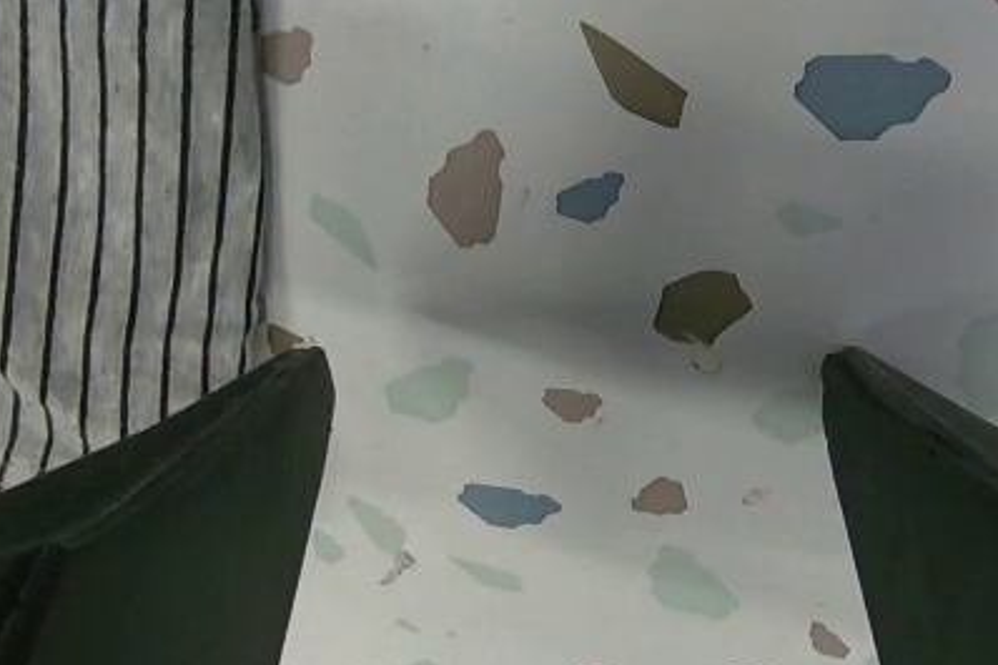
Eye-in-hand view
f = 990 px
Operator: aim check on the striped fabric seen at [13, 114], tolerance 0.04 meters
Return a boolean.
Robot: false
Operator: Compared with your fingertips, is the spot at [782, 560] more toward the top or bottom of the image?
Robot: The spot at [782, 560] is nearer the bottom of the image than the fingertips.
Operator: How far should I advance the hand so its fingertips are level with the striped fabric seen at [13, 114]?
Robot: 38 millimeters along the approach axis.
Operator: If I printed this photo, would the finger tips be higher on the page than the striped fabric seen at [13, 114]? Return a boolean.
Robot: False.
